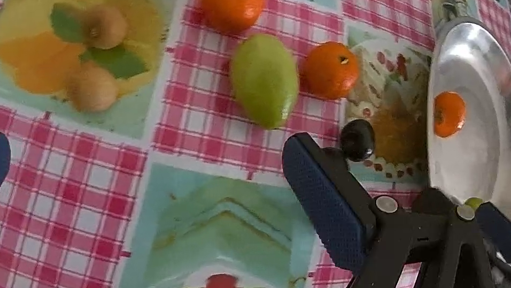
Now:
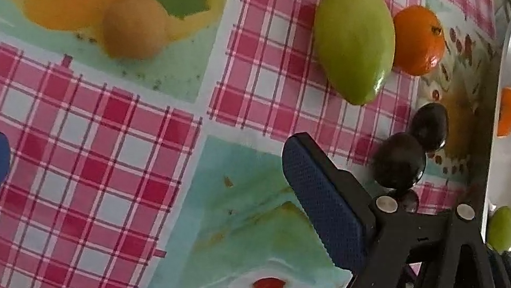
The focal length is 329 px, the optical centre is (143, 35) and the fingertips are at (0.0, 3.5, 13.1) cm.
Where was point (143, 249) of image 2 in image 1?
[113, 250]
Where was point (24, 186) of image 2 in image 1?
[22, 206]
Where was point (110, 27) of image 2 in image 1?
[76, 89]
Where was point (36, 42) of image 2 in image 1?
[25, 102]
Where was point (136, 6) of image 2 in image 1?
[93, 73]
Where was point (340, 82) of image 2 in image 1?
[254, 114]
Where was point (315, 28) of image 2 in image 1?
[229, 76]
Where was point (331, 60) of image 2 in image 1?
[245, 99]
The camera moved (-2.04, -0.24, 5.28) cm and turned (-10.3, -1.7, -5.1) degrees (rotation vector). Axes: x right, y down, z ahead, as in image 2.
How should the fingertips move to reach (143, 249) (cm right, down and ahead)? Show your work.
In image 1: (113, 250)
Lens distortion: too large to triangulate
Depth by eye ≈ 11.4 cm
Right of the camera ≈ 0.0 cm
Down from the camera ≈ 8.7 cm
From the fingertips = (right, down, depth) - fingertips = (0.0, 8.7, 11.4) - (0.0, 3.5, 13.1) = (0.0, 5.2, -1.7) cm
Between the fingers? no
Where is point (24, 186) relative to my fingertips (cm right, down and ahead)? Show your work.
In image 1: (22, 206)
Lens distortion: too large to triangulate
Depth by eye ≈ 11.7 cm
Right of the camera ≈ -4.8 cm
Down from the camera ≈ 6.1 cm
From the fingertips = (right, down, depth) - fingertips = (-4.8, 6.1, 11.7) - (0.0, 3.5, 13.1) = (-4.8, 2.6, -1.4) cm
Between the fingers? no
